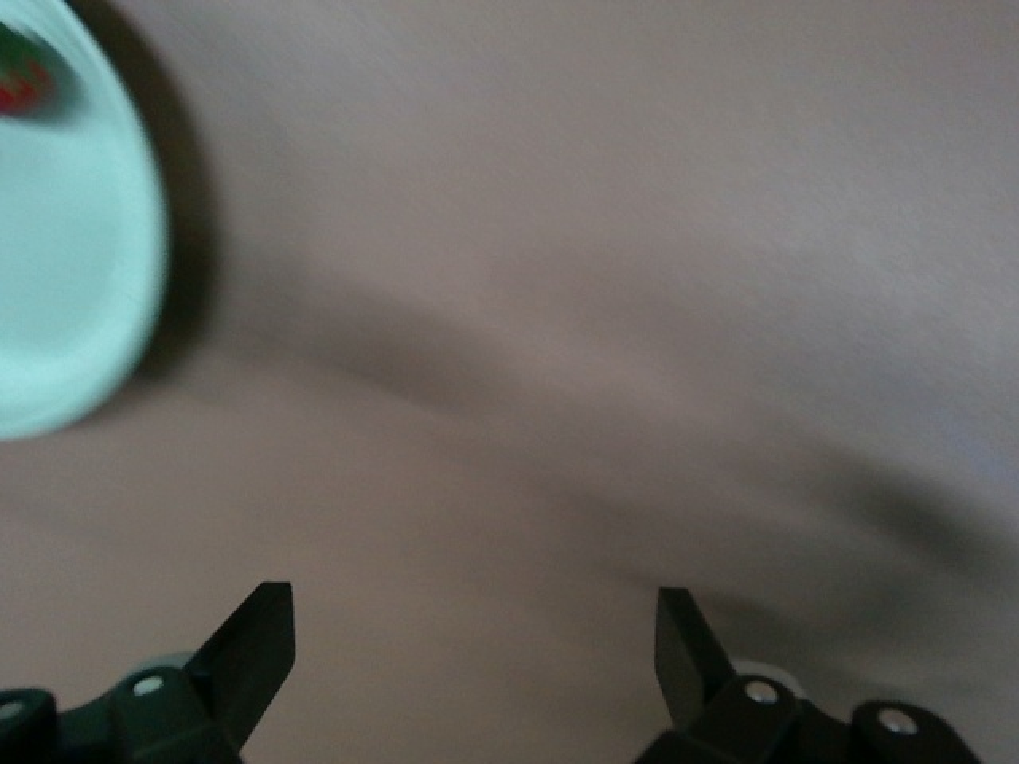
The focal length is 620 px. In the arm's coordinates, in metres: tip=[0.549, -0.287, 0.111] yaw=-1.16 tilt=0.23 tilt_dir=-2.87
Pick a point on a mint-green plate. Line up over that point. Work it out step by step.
Mint-green plate: at (83, 215)
Going straight down, the gripper lands at: (499, 445)
Gap right in the image ~ -0.162 m
Gap up in the image ~ 0.103 m
Image right, in the arm's axes = (cos(yaw), sin(yaw)) = (cos(-1.16), sin(-1.16)) = (0.399, -0.917)
Image up, in the arm's axes = (-sin(yaw), cos(yaw)) = (0.917, 0.399)
Move = gap right * image right + gap up * image up = -0.162 * (0.399, -0.917) + 0.103 * (0.917, 0.399) = (0.030, 0.190) m
Goal = tip + move = (0.549, -0.287) + (0.030, 0.190) = (0.579, -0.097) m
Distance to move = sqrt(0.030**2 + 0.190**2) = 0.192 m
Lined up to begin with (within 0.02 m)? 0.192 >= 0.02, so no
